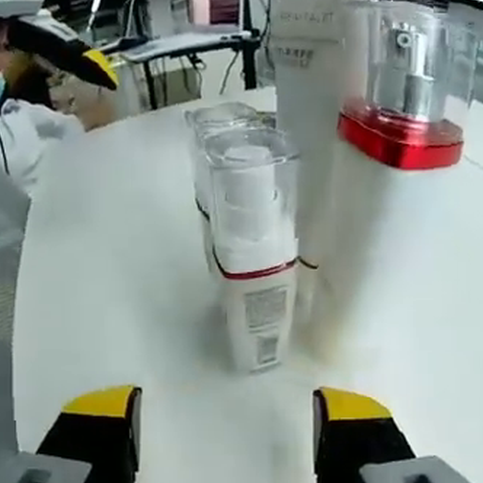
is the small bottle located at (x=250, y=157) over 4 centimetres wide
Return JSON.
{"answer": false}
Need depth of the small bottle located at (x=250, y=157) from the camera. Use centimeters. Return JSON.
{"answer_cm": 8.7}
